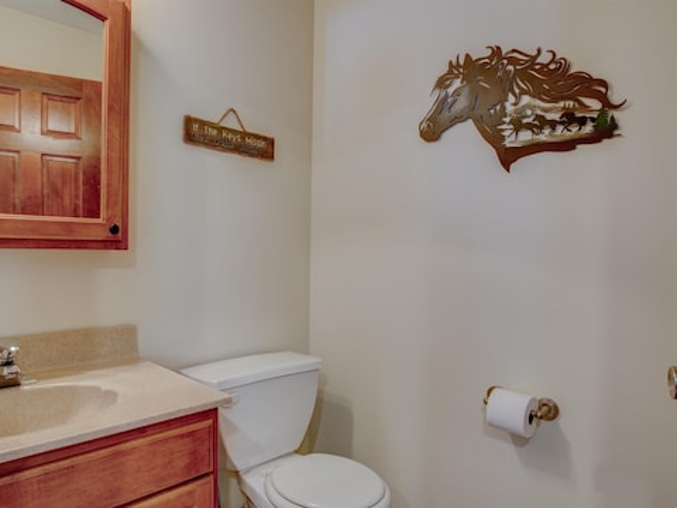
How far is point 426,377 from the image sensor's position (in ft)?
5.49

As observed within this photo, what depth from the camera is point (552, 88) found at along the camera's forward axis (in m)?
1.41

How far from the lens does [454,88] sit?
1604mm

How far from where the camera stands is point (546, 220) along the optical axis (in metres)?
1.43

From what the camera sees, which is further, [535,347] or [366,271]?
[366,271]

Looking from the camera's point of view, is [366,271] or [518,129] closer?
[518,129]

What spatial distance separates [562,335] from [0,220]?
161 centimetres

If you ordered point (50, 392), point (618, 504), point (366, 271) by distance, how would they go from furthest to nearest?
1. point (366, 271)
2. point (618, 504)
3. point (50, 392)

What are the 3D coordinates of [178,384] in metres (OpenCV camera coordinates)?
(-0.43, 0.35, 1.15)

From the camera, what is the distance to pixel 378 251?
1803mm

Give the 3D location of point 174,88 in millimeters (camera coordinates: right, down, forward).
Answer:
(-574, -577, 1499)

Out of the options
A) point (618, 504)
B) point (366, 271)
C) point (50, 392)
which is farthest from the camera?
point (366, 271)

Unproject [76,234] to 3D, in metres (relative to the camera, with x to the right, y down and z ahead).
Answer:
(-0.74, -0.05, 1.19)

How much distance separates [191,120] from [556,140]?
1.20 metres

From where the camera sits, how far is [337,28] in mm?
1936

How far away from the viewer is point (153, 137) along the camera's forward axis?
1.44 metres

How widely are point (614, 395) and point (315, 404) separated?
104 centimetres

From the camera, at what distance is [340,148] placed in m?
1.93

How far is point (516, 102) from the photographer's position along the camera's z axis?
1.48 meters

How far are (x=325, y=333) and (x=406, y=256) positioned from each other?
0.55 m

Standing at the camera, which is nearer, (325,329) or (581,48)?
(581,48)

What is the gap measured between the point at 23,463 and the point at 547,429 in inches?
55.1

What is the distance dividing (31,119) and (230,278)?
828 mm
